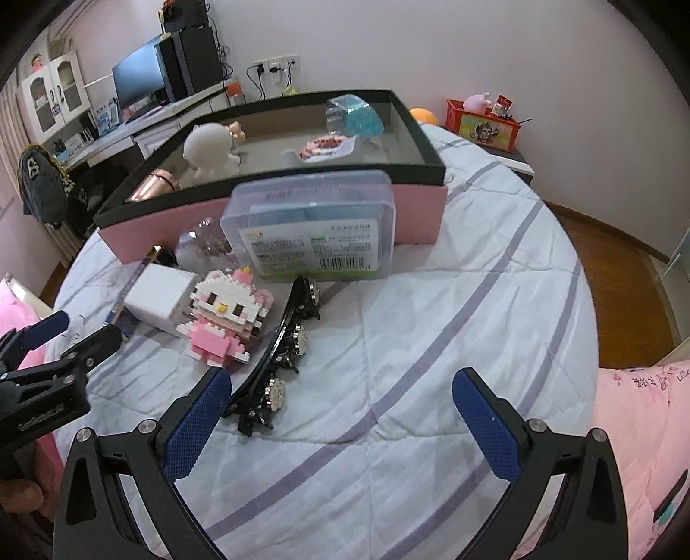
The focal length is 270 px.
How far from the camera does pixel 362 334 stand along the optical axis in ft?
0.45

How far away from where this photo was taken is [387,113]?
0.28m

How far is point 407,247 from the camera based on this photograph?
0.17 m

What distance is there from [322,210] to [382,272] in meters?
0.05

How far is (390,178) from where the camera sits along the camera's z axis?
0.14m

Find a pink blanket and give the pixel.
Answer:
(638, 431)

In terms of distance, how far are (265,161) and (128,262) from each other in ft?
0.58

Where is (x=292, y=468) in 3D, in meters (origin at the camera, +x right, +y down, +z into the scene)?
(-0.021, 0.078, 0.100)

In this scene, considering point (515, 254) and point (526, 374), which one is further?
point (515, 254)

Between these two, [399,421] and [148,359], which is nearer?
[399,421]

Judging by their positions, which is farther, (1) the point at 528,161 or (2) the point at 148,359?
(1) the point at 528,161

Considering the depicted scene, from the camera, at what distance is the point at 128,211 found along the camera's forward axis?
0.487ft

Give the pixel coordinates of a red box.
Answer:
[485, 125]

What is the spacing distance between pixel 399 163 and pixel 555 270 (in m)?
0.14

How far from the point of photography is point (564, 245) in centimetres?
16.8

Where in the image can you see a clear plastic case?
[319, 224]

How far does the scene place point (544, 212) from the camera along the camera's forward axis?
192 millimetres

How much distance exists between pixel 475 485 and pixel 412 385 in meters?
0.06

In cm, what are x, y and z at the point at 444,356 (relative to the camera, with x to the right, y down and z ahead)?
(5.3, 3.1, 12.6)

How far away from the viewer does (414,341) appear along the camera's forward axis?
0.435 feet
